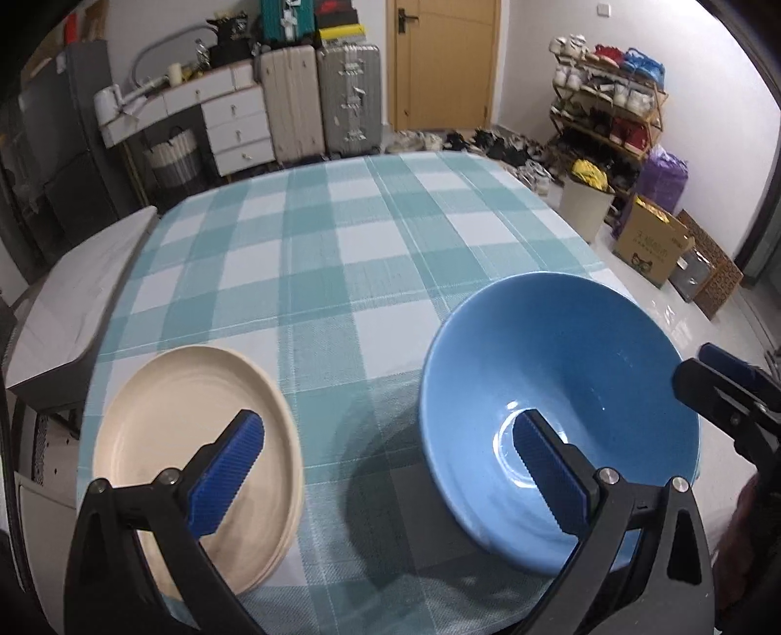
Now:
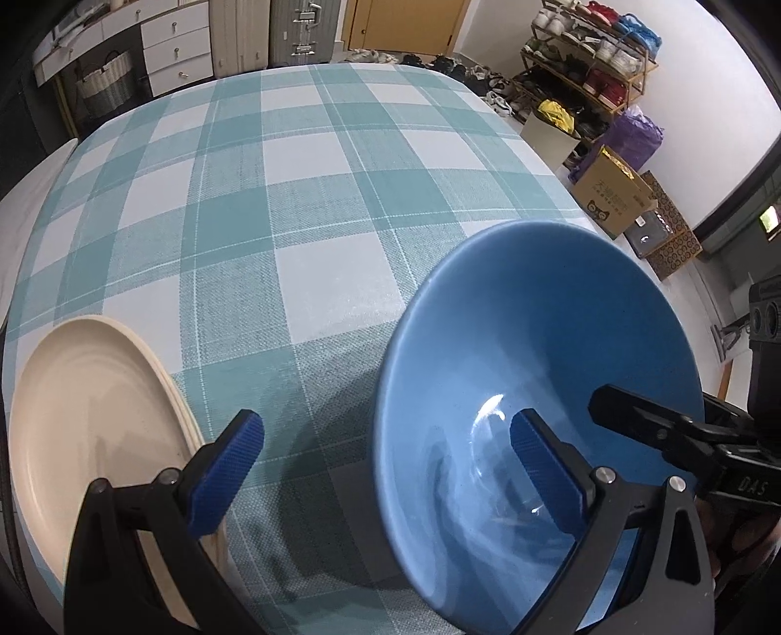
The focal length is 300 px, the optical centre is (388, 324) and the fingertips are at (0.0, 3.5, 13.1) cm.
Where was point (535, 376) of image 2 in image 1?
[551, 395]
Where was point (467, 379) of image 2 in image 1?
[495, 394]
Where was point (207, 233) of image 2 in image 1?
[298, 298]
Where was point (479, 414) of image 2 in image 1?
[505, 423]
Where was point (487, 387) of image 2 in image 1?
[511, 401]
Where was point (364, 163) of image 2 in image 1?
[418, 246]
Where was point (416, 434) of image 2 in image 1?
[456, 439]
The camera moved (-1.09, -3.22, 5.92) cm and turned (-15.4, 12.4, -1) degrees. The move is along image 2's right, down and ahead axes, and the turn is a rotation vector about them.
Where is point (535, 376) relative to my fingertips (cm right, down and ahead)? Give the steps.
In image 1: (551, 395)
Lens distortion: too large to triangulate
Depth by eye ≈ 15.5 cm
Right of the camera ≈ 8.4 cm
Down from the camera ≈ 3.0 cm
From the fingertips = (right, down, depth) − fingertips = (8.4, 3.0, 15.5) − (0.0, 3.5, 13.1) = (8.4, -0.5, 2.4) cm
Between the fingers? no
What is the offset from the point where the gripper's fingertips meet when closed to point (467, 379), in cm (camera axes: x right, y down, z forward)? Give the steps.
In image 1: (495, 394)
Lens distortion: small
With the camera's turn undone = (495, 394) rotated by (15.4, -12.4, 1) degrees = (424, 312)
Disparity in y = 312 − 379 = -67 px
Pixels from centre = 312 − 324 = -12 px
Depth = (focal length × move down − pixels from centre × move ahead) / disparity = (300 × (-3.22) − (-12) × 5.92) / (-67) = (-966 − (-71.04)) / (-67) = -894.96 / (-67) = 13.4 cm
Right of the camera ≈ 3.7 cm
Down from the camera ≈ 2.6 cm
From the fingertips = (right, down, depth) − fingertips = (3.7, 2.6, 13.4) − (0.0, 3.5, 13.1) = (3.7, -0.9, 0.3) cm
Between the fingers? maybe
